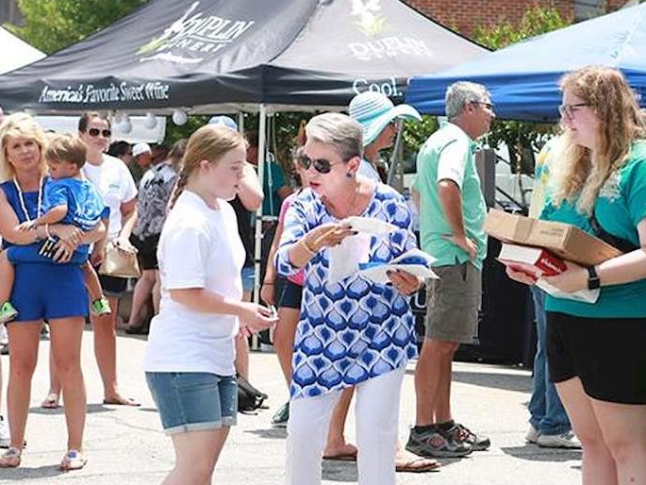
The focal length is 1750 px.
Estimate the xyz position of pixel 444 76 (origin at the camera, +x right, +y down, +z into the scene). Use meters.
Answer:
(0.91, -1.24, 13.11)

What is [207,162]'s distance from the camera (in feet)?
20.5

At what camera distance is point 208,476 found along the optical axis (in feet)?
19.9

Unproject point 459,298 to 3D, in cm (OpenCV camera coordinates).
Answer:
(70, 29, 889)

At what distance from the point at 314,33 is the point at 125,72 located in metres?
1.88

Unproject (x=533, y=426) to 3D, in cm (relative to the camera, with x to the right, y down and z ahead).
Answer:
(115, 100, 953)

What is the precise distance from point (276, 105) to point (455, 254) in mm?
5640

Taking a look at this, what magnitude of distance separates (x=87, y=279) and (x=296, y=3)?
6348 mm

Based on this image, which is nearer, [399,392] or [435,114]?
[399,392]

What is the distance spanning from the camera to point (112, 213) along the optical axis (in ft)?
41.5

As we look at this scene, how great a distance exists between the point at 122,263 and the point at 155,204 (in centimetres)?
183

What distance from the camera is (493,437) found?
986 cm

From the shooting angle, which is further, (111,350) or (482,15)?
(482,15)

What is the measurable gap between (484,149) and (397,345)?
6223mm

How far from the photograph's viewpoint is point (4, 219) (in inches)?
336

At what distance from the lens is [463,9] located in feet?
111

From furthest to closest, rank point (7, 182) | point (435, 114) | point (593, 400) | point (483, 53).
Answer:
point (483, 53) > point (435, 114) > point (7, 182) > point (593, 400)

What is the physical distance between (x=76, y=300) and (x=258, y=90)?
18.9ft

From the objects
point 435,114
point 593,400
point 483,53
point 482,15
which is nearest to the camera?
point 593,400

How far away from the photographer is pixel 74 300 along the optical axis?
8.62 meters

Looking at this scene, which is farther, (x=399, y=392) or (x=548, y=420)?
(x=548, y=420)

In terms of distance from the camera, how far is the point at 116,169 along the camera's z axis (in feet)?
41.8

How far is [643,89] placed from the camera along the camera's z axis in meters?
12.4
